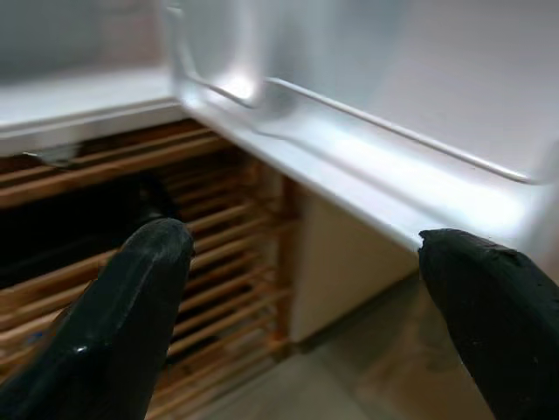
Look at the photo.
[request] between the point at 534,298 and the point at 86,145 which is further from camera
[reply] the point at 86,145
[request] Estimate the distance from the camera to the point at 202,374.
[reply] 32.1 in
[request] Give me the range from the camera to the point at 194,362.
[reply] 31.4 in
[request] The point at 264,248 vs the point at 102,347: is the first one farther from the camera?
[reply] yes
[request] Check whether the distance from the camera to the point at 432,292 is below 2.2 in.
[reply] no
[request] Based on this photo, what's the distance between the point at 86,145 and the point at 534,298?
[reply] 16.6 in
